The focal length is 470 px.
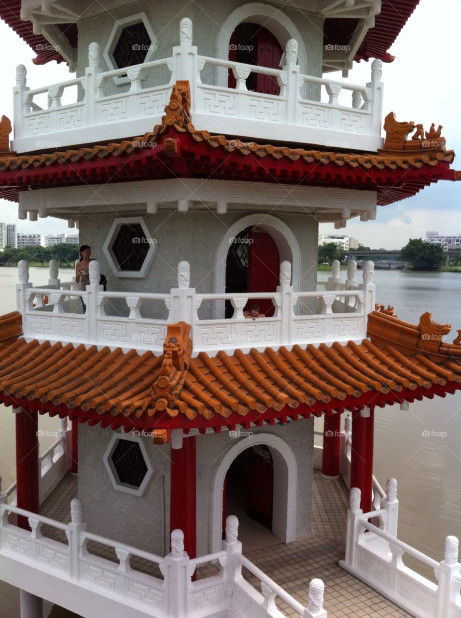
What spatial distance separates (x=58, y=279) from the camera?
29.5 feet

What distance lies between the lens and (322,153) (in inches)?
241

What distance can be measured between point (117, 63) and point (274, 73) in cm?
288

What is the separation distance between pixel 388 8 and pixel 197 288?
20.0ft

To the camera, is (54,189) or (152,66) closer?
(152,66)

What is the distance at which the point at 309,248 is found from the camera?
8.28 m

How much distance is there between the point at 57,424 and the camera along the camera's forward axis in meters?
24.7

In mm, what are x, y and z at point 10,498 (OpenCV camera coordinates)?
(-7859, 6764, 16859)

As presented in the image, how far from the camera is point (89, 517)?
843cm

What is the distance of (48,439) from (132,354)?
19.4m

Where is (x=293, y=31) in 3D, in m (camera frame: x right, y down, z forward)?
(1.04, -4.58, 7.78)

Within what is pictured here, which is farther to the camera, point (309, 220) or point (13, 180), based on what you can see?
point (309, 220)

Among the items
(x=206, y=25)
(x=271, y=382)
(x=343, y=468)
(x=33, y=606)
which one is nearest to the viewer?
(x=271, y=382)

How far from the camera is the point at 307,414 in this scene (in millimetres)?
5895

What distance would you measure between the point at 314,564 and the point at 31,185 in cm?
755

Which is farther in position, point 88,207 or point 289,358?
point 88,207

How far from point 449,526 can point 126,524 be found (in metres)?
12.2

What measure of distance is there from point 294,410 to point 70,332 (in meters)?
3.53

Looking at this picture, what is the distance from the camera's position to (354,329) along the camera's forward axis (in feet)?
24.5

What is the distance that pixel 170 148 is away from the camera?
495cm

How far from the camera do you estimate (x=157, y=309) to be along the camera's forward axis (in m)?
7.36

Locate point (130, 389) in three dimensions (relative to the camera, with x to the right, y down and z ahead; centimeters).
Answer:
(-118, 95, 554)

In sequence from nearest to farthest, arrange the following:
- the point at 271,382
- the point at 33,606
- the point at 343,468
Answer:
1. the point at 271,382
2. the point at 33,606
3. the point at 343,468
